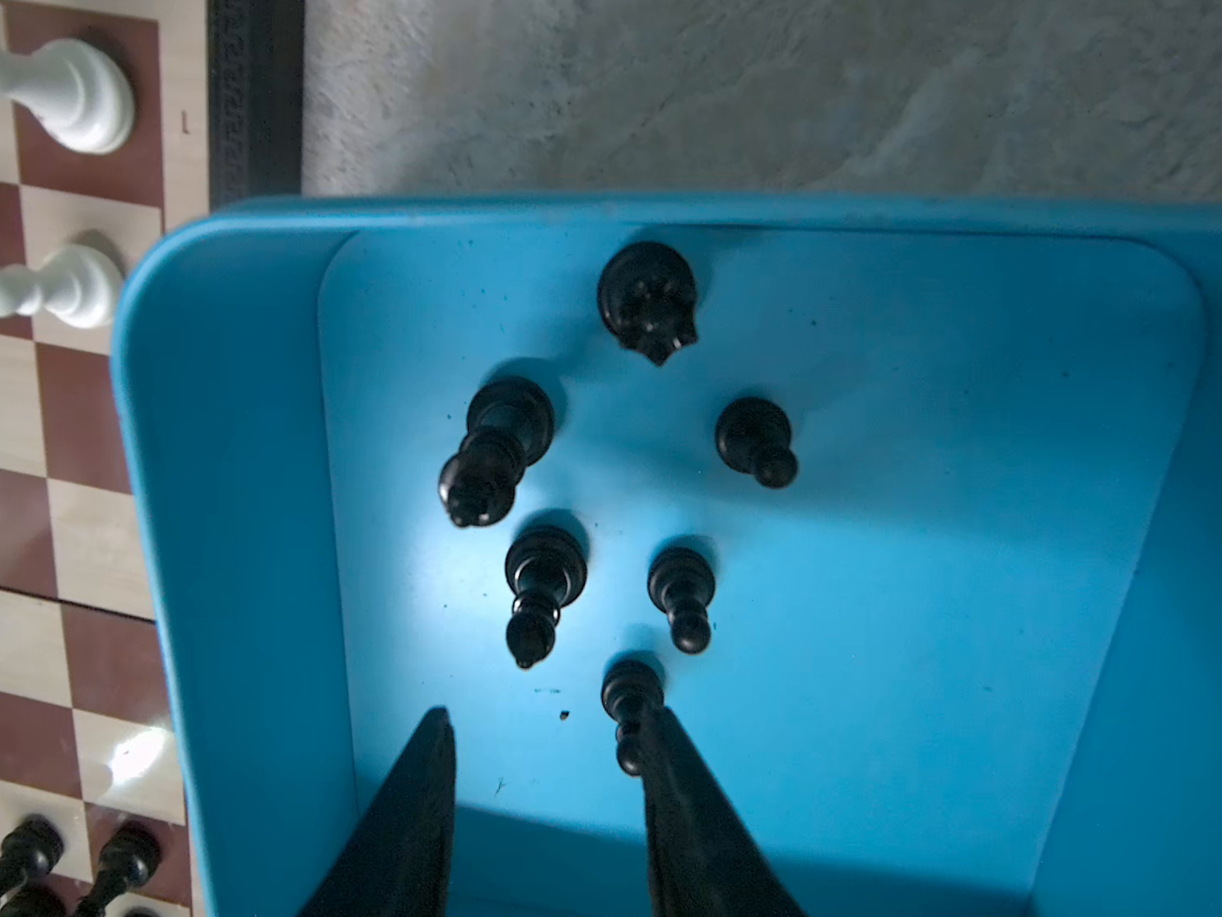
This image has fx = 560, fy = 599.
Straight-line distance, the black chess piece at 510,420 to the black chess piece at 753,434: five centimetres.
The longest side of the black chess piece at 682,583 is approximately two centimetres.
